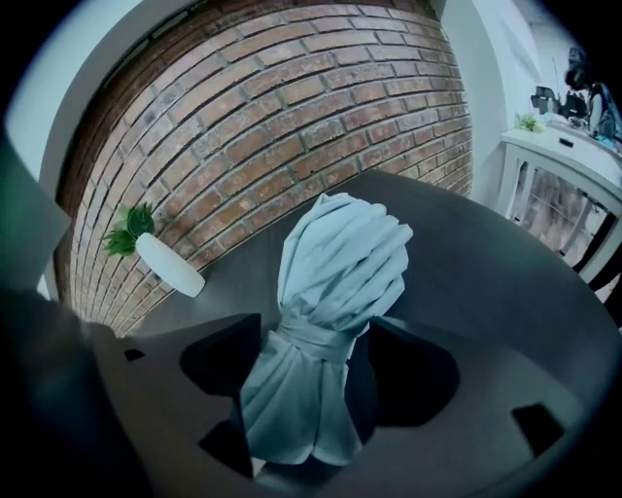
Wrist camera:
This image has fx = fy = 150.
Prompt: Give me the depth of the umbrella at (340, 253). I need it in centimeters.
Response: ~9.6 cm

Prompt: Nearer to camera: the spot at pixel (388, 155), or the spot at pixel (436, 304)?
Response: the spot at pixel (436, 304)

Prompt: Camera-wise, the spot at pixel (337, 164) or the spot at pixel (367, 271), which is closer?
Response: the spot at pixel (367, 271)

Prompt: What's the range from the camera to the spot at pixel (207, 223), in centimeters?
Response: ~36.4 cm

